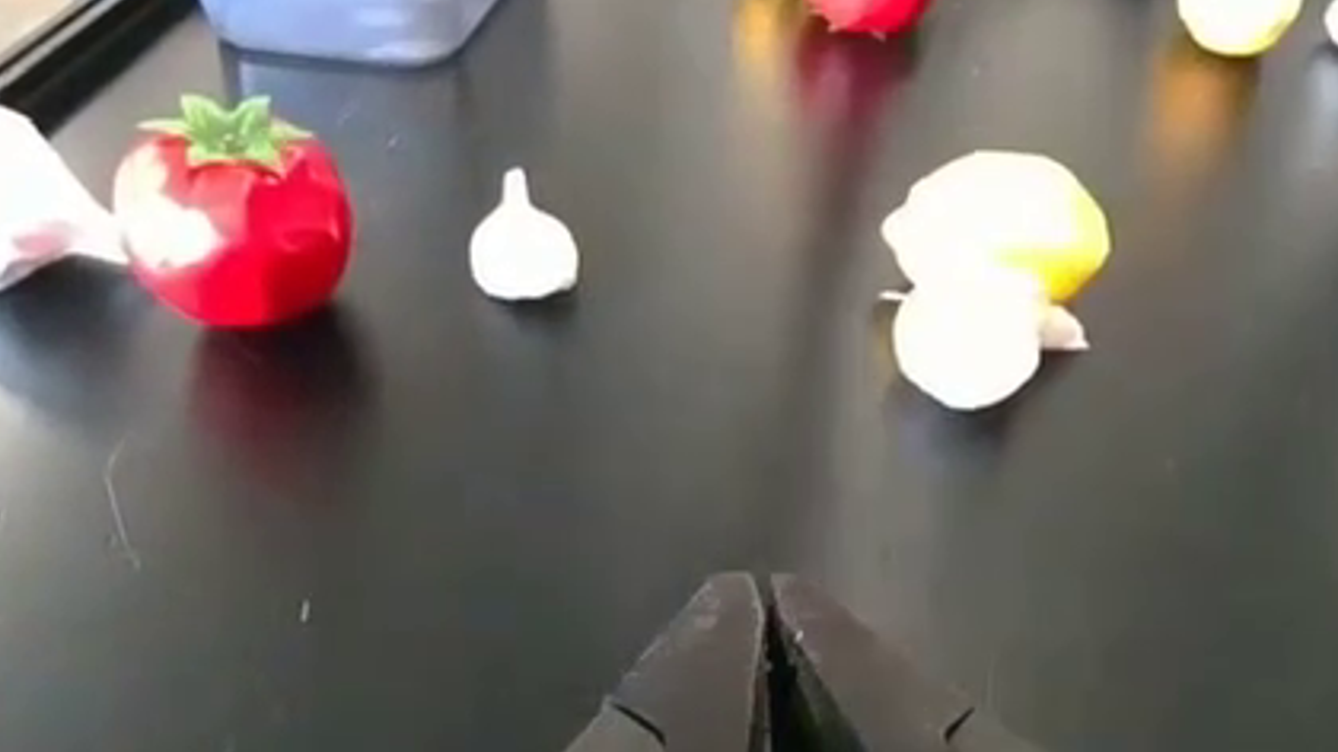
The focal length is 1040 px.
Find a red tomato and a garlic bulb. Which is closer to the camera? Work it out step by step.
Red tomato: pixel (234, 202), depth ≈ 29.9 cm
Garlic bulb: pixel (524, 246), depth ≈ 34.1 cm
Depths: 29.9 < 34.1
Closer to the camera: red tomato
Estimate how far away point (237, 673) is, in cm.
24.8
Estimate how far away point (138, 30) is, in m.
0.49
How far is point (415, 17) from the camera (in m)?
0.45
